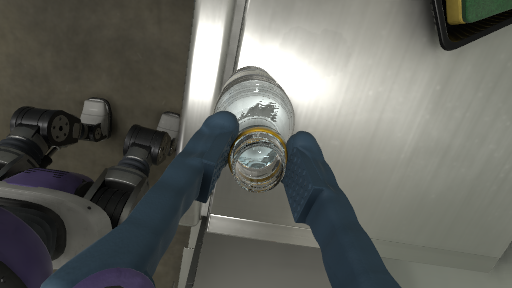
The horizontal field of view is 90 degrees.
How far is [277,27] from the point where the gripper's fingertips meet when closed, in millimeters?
235

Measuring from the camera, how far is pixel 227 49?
13.17 inches

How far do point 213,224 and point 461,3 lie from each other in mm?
436

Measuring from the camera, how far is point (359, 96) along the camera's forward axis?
353 millimetres

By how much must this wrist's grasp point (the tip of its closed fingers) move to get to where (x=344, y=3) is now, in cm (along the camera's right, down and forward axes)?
(10.6, -17.2, 17.6)

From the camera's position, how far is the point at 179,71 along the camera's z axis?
3.808ft

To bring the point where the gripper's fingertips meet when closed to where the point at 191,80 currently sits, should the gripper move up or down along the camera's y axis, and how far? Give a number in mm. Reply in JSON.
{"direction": "up", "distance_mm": 85}

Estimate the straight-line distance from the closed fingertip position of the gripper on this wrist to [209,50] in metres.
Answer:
0.234

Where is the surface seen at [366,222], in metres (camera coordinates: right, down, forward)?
(0.184, 0.130, 0.426)

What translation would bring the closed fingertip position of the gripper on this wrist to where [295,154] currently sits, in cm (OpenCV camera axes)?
(1.7, 0.4, -1.3)

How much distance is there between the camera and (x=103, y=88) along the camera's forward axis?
117.1cm

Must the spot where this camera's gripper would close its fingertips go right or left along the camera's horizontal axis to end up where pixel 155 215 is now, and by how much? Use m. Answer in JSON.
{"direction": "left", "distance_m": 0.030}

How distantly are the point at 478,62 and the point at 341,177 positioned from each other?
23.7cm

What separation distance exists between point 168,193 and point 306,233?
390 mm

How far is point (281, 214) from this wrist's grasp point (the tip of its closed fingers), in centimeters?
30.2

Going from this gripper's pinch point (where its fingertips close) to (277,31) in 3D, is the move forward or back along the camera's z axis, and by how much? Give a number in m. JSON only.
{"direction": "forward", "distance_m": 0.184}

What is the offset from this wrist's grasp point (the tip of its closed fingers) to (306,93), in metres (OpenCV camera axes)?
(0.067, -0.069, 0.212)

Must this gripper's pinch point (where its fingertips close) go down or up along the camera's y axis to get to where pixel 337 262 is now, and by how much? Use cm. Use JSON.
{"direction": "down", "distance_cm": 3.8}

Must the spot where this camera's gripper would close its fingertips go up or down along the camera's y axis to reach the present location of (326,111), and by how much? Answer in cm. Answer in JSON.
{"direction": "up", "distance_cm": 4.6}

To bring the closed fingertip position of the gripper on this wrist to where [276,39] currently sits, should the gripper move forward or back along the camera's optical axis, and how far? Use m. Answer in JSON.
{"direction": "forward", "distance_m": 0.187}
